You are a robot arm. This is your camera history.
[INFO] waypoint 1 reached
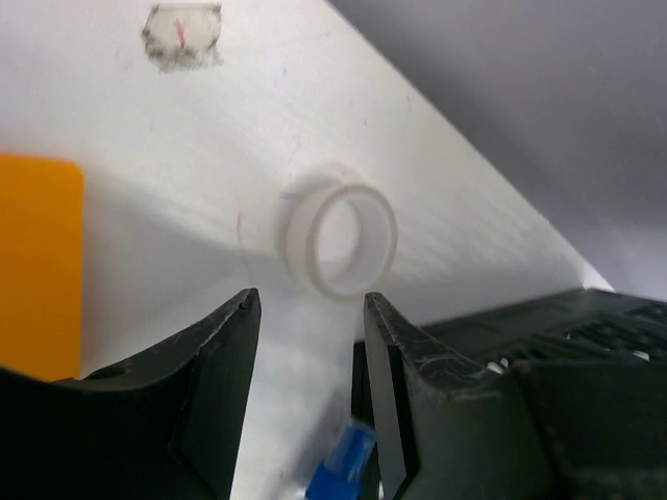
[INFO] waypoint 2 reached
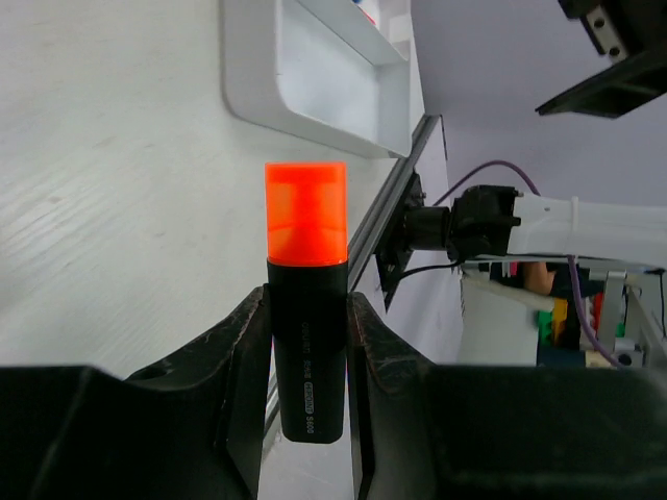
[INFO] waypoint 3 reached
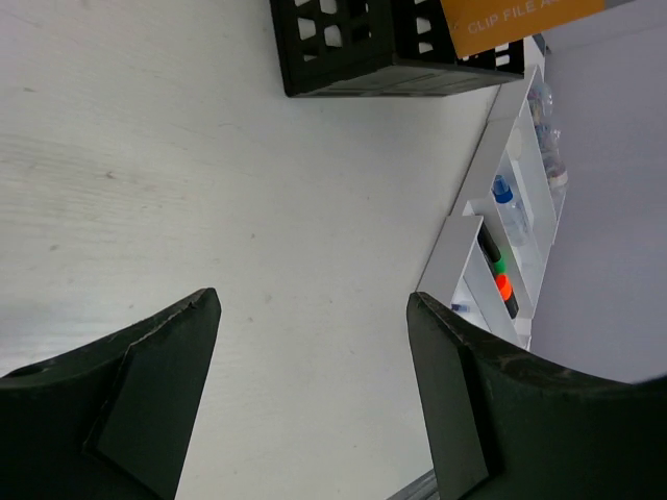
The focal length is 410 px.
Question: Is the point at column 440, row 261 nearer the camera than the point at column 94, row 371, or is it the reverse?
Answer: The point at column 94, row 371.

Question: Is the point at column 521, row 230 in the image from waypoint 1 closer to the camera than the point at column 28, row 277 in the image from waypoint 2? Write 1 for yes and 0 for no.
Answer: 0

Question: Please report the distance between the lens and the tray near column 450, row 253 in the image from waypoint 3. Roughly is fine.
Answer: ~44 cm.

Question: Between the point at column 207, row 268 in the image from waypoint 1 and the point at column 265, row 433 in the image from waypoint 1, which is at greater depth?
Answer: The point at column 265, row 433 in the image from waypoint 1.

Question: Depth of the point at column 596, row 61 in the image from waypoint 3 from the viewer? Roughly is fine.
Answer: ~77 cm.

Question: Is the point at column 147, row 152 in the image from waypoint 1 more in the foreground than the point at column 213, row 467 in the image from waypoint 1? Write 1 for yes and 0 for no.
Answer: 0

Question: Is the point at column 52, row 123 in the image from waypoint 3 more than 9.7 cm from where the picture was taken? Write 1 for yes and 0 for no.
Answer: 1

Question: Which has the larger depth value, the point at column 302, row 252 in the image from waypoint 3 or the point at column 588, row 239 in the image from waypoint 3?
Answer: The point at column 588, row 239 in the image from waypoint 3.

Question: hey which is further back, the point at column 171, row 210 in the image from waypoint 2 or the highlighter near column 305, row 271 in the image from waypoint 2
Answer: The point at column 171, row 210 in the image from waypoint 2.

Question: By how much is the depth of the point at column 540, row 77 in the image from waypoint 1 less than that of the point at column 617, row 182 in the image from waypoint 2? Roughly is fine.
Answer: 53 cm.

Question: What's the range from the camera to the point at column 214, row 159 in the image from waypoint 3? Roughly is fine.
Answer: ~25 cm.

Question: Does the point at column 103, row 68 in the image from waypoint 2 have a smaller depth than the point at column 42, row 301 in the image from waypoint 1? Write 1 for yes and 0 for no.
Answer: 0

